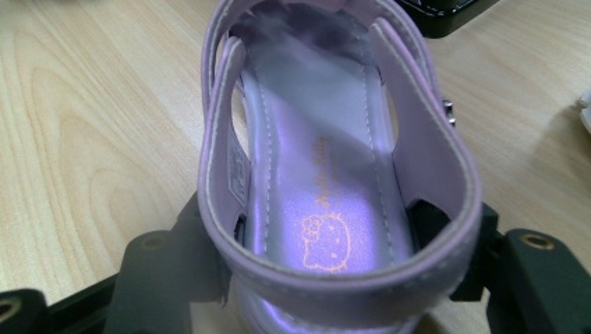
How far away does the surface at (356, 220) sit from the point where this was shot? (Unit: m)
Approximately 0.088 m

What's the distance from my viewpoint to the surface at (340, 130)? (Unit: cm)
Approximately 10.8 cm

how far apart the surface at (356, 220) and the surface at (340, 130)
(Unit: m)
Approximately 0.035 m

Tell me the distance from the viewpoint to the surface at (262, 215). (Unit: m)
Approximately 0.091 m

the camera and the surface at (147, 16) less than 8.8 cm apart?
No

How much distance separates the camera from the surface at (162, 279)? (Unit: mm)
Approximately 57 mm

